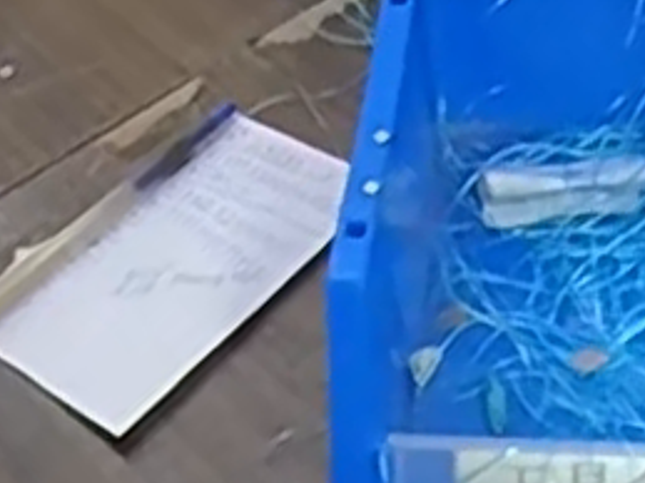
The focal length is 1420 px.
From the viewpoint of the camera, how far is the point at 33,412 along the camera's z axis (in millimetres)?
424

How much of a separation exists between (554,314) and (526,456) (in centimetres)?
8.6

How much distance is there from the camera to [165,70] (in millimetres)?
527

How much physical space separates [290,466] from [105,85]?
187mm

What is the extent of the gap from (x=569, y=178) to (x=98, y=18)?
0.218 m

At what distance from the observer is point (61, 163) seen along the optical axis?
1.649 feet

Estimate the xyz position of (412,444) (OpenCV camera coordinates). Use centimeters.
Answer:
(2.2, 4.9, 34.9)

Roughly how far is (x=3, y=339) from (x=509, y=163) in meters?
0.167

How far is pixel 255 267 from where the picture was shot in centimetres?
45.1

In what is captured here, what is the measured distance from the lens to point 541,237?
43.3cm

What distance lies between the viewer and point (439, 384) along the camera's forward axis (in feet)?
1.335

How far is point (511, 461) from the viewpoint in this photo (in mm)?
338

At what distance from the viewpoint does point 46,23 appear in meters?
0.560

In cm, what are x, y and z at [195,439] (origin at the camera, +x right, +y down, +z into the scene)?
(-3.6, 5.7, 41.6)

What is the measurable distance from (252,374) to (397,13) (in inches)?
4.55

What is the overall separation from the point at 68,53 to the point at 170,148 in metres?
0.079

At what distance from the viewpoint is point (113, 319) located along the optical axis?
0.446 meters

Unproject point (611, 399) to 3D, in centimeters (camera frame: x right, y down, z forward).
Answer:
(7.9, 4.3, 38.9)
